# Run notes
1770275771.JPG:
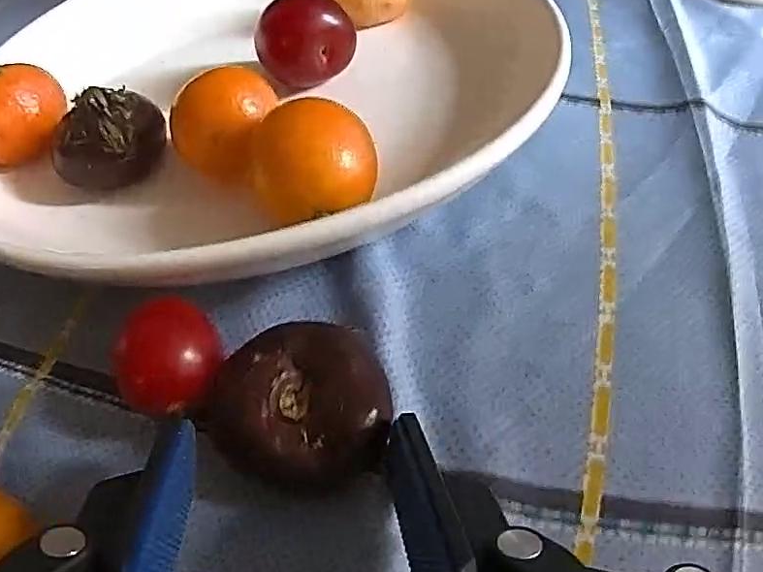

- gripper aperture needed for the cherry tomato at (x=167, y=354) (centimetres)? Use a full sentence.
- The cherry tomato at (x=167, y=354) measures 2.5 cm across.
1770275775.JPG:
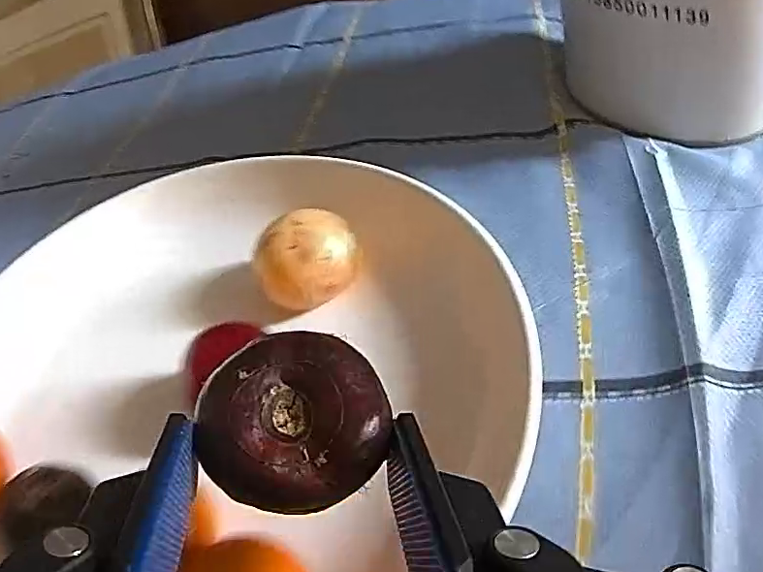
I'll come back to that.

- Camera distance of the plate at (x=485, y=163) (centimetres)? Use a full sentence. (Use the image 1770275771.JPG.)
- The estimated depth of the plate at (x=485, y=163) from the camera is 14.2 cm.
